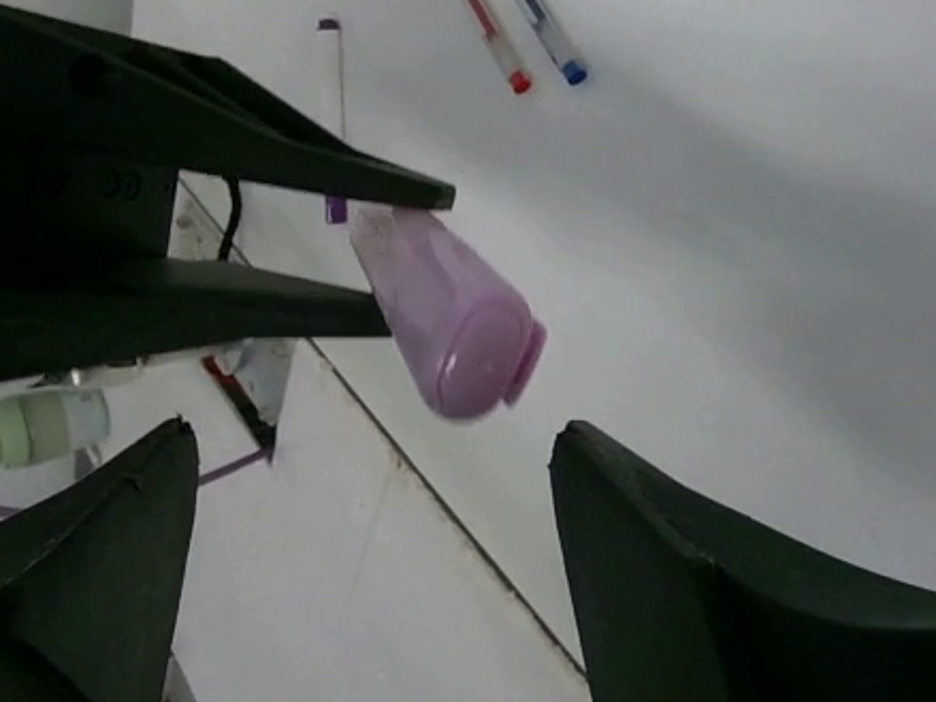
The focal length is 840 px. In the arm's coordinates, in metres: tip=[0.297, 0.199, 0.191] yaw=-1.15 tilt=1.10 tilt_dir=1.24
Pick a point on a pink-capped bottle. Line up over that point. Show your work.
Pink-capped bottle: pixel (468, 333)
Spot straight below the gripper: (905, 303)
Gap right in the picture ≈ 0.022 m, after correcting for the viewing angle (in raw pixels, the point is left of the landing spot)
Gap up in the picture ≈ 0.023 m, after correcting for the viewing angle (in raw pixels, the point is below the landing spot)
Picture right, in the arm's axes = (cos(yaw), sin(yaw)) = (cos(-1.15), sin(-1.15)) = (0.408, -0.913)
Picture up, in the arm's axes = (-sin(yaw), cos(yaw)) = (0.913, 0.408)
Move = gap right × picture right + gap up × picture up = 0.022 × (0.408, -0.913) + 0.023 × (0.913, 0.408) = (0.030, -0.011) m
New position = tip + move = (0.297, 0.199) + (0.030, -0.011) = (0.327, 0.188) m
Distance to move = √(0.030² + (-0.011)²) = 0.032 m
Already lined up (within 0.02 m)? 0.032 ≥ 0.02, so no
